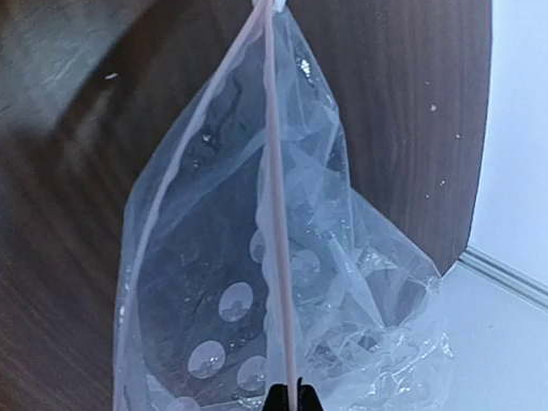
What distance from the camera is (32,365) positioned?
0.164 meters

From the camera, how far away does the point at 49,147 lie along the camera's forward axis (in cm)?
13.7

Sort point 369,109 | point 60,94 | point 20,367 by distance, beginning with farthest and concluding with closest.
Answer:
1. point 369,109
2. point 20,367
3. point 60,94

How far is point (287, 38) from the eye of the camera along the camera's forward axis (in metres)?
0.188

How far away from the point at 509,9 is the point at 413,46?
22.8 cm

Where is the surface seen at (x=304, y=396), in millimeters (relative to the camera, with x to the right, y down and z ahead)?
(7, 47, 81)

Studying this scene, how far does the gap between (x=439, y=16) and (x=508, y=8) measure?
0.179 metres

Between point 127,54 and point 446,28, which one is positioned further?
point 446,28

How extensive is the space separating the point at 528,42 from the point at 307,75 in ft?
1.174

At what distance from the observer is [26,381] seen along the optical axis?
163 millimetres

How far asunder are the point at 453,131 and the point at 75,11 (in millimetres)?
382

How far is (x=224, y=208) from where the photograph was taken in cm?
19.4

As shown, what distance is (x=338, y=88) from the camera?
9.18 inches

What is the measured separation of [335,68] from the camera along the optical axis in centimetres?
22.4

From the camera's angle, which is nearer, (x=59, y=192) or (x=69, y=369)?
(x=59, y=192)

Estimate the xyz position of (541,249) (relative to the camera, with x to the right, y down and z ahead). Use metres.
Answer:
(0.437, 0.072, 0.482)

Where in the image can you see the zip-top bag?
(320, 307)

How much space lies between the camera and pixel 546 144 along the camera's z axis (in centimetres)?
39.9
